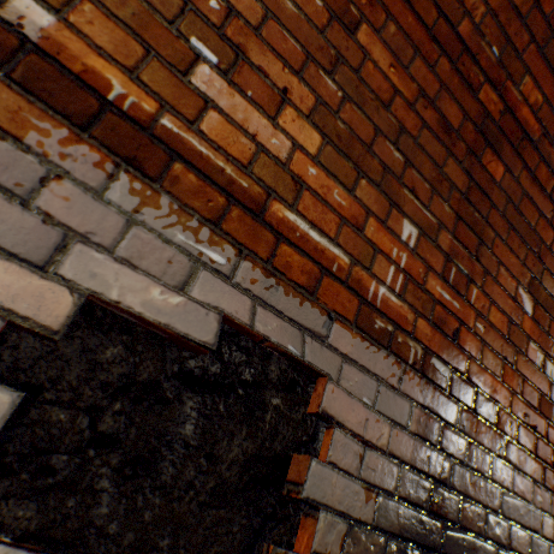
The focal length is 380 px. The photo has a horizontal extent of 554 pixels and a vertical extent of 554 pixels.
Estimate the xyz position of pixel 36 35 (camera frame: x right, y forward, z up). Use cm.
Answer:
(-45, 77, 46)

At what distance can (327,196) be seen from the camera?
112 cm

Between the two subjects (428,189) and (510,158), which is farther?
(510,158)

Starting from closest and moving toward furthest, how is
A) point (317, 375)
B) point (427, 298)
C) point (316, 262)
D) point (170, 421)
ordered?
point (170, 421) < point (317, 375) < point (316, 262) < point (427, 298)

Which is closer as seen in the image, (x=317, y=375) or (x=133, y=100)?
(x=133, y=100)

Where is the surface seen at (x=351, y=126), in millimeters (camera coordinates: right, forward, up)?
(235, 1225, 464)

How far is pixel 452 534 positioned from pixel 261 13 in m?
1.61

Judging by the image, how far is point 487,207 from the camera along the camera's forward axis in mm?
1577

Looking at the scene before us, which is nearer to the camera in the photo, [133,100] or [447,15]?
[133,100]

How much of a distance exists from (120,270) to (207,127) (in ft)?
1.38

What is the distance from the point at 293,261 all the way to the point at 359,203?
339mm

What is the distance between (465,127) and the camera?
1525 mm

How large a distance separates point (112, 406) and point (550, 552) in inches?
69.4

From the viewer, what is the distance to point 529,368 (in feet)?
5.27

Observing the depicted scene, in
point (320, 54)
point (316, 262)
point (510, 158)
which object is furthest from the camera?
point (510, 158)

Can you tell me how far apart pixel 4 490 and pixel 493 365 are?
1526mm

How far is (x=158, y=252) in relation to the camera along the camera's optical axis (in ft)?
2.65

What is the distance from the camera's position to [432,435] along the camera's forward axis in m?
1.17

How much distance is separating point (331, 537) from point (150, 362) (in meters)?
0.58

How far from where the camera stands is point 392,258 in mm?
1232

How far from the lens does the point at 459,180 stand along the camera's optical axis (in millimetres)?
1496

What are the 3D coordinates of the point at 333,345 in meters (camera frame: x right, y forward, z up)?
(0.15, 1.02, -0.19)

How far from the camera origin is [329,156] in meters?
1.16
